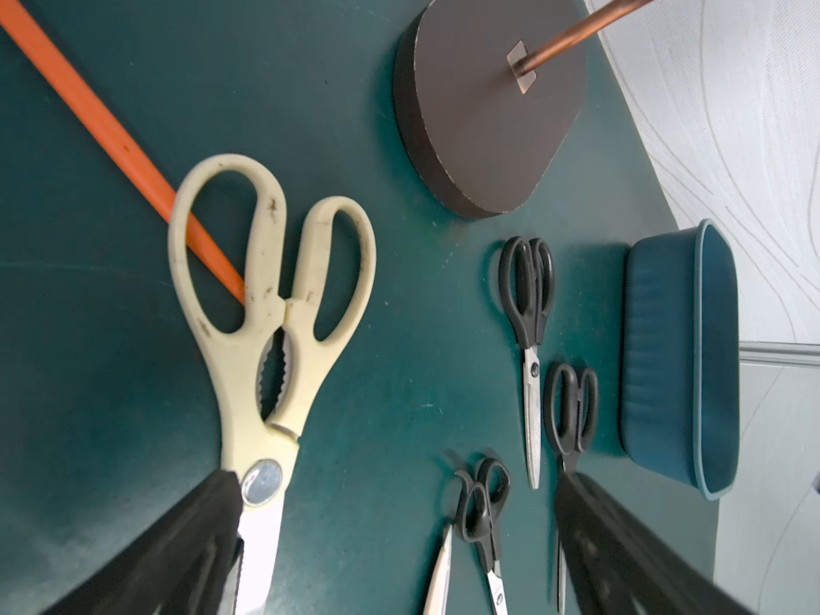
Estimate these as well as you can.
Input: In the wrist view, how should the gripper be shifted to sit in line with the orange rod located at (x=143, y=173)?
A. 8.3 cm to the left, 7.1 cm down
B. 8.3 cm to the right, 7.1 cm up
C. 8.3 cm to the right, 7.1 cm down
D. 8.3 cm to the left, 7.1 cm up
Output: D
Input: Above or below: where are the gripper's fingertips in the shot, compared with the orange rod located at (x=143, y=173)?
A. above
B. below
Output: B
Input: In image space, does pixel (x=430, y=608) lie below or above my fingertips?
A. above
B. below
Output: B
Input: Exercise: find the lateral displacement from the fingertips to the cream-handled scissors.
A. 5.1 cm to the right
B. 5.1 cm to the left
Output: B
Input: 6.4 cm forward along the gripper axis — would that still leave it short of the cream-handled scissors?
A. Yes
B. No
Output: B
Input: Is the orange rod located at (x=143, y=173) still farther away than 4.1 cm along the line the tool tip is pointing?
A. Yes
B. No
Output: A
